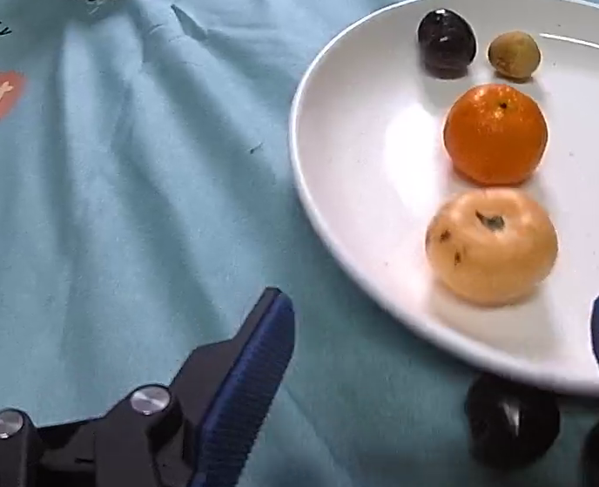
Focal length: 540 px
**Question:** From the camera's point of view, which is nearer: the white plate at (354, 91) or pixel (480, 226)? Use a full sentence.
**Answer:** In this photo, of the white plate at (354, 91) and pixel (480, 226), the one closer to the camera is pixel (480, 226).

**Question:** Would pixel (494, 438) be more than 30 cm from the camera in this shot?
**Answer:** no

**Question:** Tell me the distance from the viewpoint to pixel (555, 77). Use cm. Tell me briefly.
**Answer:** Pixel (555, 77) appears at a camera distance of 27 cm.

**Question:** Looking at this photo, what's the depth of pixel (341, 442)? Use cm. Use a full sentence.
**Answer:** Seen from the camera, pixel (341, 442) lies at a depth of 17 cm.

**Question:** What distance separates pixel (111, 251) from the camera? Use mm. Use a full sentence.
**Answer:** From where the picture was taken, pixel (111, 251) is about 221 mm away.

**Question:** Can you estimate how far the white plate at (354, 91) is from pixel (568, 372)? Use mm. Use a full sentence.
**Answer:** The estimated distance from the white plate at (354, 91) to pixel (568, 372) is 166 mm.

